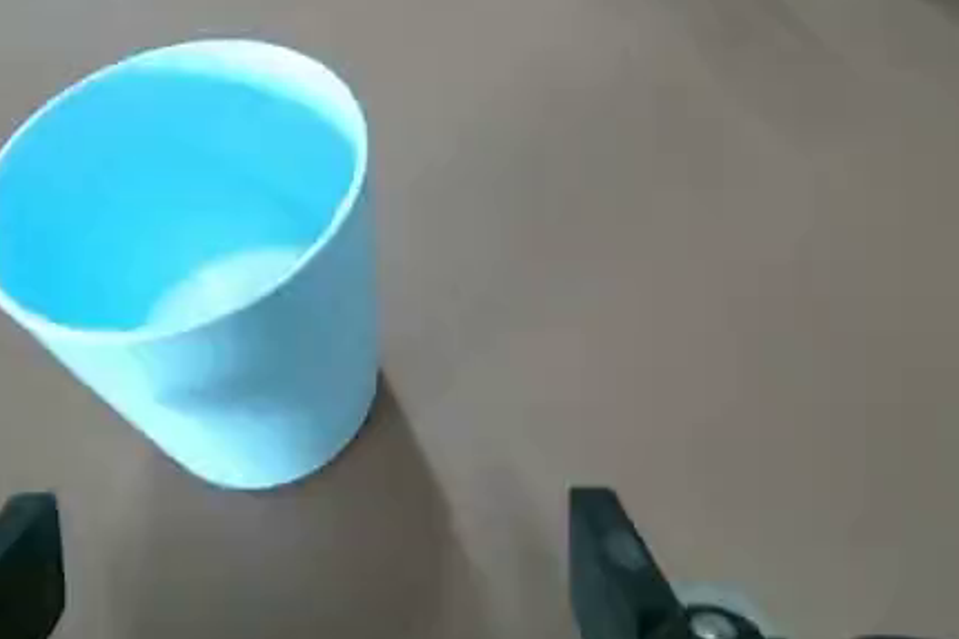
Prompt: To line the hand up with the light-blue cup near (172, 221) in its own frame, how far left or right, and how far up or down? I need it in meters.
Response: Move 0.040 m left and 0.041 m up.

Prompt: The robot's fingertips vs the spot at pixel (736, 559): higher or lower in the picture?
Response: The robot's fingertips are higher in the picture.

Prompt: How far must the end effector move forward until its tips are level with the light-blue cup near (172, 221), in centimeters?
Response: 6.2 cm more.

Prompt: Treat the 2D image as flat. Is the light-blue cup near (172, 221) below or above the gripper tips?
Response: In the 2D image, the light-blue cup near (172, 221) is above the gripper tips.

